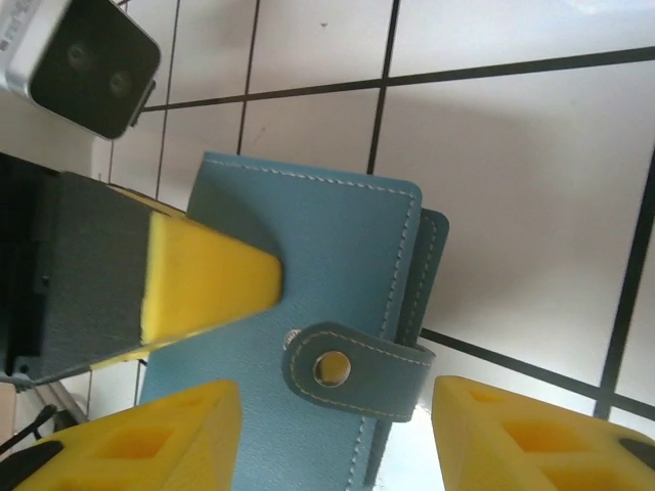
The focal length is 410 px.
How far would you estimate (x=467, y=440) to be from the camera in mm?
71

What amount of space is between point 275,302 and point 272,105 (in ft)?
0.463

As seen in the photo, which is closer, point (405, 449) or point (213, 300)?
point (213, 300)

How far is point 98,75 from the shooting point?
13.9 centimetres

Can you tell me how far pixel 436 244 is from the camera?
12.0 centimetres

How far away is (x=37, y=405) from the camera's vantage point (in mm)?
512

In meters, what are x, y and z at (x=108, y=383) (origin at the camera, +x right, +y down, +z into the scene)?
(-0.200, 0.122, 0.368)

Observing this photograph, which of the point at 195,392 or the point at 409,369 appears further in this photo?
the point at 409,369

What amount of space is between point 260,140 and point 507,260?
0.493 feet

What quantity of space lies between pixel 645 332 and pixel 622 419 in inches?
1.04

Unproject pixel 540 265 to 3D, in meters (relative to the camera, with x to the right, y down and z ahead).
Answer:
(0.070, 0.005, 0.132)

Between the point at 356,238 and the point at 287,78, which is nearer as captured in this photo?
the point at 356,238

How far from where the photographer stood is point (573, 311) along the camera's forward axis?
0.413ft

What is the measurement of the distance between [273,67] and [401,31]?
82 millimetres

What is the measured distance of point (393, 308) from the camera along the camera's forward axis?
11.2 centimetres

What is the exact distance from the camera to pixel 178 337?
0.107 meters

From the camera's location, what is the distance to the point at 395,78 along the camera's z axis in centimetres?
17.1

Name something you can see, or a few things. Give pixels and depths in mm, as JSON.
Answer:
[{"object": "card holder", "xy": [307, 255], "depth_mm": 119}]
